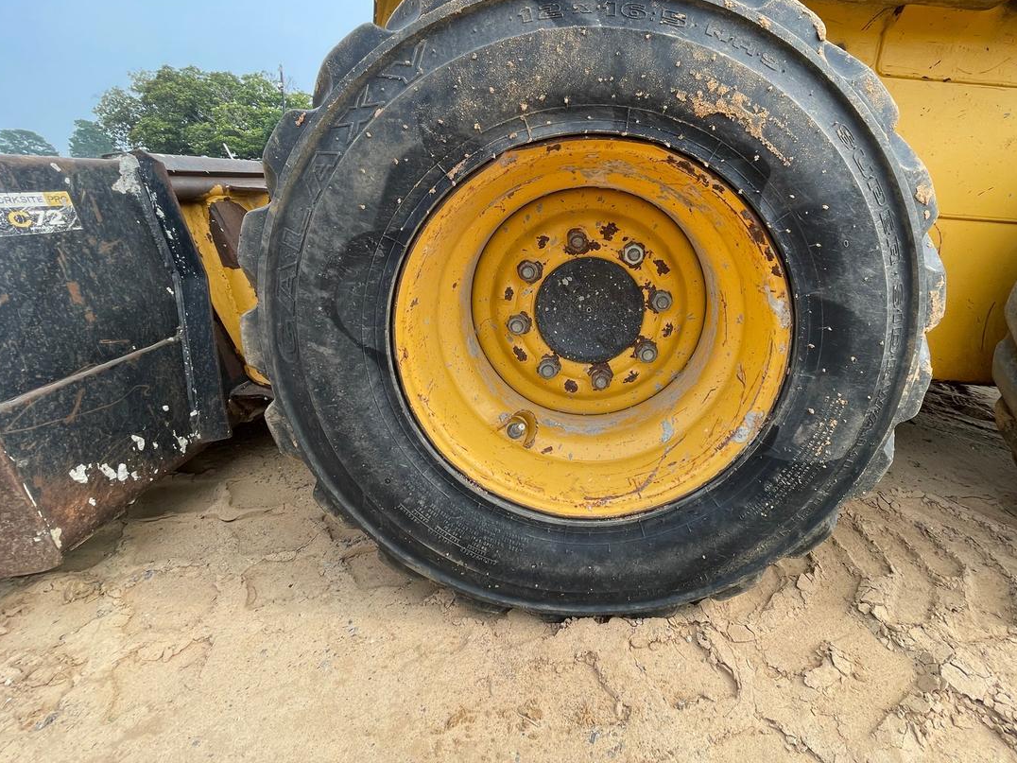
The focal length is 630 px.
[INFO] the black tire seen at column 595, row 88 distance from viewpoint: 717 mm
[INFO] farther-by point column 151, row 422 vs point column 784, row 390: 158 mm
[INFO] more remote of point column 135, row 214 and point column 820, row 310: point column 135, row 214
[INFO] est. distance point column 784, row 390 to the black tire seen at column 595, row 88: 435 mm
